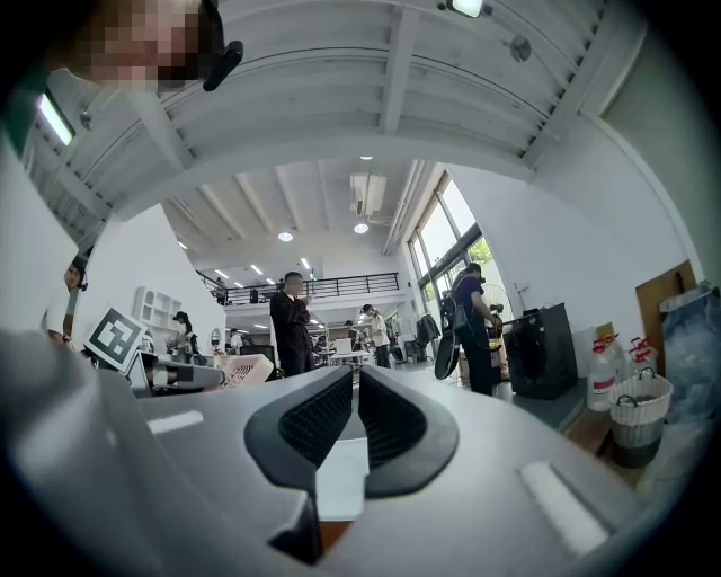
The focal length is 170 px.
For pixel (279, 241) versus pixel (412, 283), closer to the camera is pixel (412, 283).
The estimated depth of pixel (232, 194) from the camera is four hundred eighty centimetres.
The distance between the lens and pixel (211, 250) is six hundred sixty-three centimetres.
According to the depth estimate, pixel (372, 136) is one hundred eleven centimetres from the camera.
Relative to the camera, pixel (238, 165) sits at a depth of one hundred nine centimetres.
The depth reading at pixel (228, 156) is one hundred centimetres.
